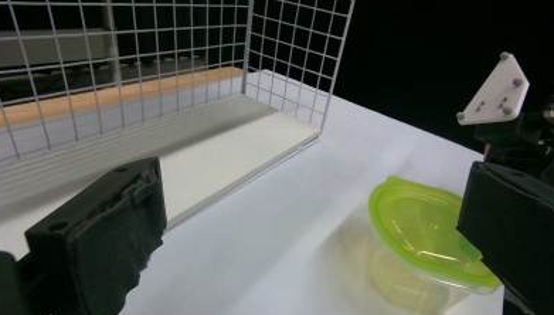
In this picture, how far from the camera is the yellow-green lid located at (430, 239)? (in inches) about 9.6 inches
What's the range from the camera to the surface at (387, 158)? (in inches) about 16.9 inches
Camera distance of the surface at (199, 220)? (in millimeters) about 275 millimeters
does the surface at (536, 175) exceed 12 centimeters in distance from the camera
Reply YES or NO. YES
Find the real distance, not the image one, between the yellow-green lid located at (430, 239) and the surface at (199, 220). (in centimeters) about 19.6 centimeters
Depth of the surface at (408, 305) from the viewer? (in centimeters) about 23.3 centimeters
